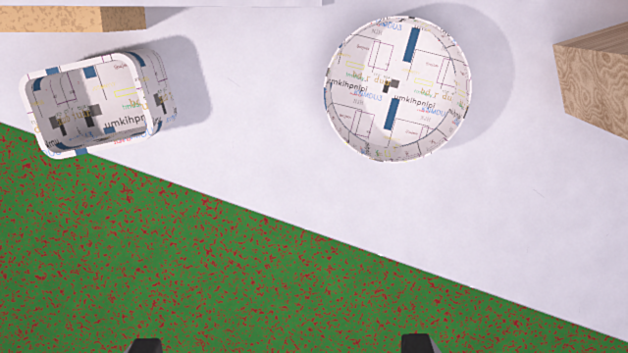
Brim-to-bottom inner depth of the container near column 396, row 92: 37 mm
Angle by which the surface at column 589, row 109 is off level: 90°
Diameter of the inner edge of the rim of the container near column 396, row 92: 109 mm
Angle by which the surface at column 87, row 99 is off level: 0°
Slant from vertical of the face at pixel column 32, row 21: 90°
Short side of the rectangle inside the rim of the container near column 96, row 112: 59 mm
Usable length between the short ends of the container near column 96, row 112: 85 mm
